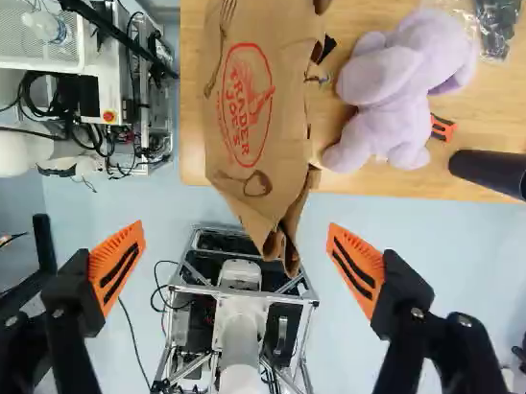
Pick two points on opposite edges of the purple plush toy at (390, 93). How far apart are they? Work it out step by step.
Real size: about 17.4 cm
Endpoints: (342, 68), (429, 113)
Size in pixels = sqrt((429 - 342)^2 + (113 - 68)^2) = 98 px
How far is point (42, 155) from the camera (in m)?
0.64
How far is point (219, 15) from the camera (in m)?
0.34
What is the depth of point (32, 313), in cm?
155.3
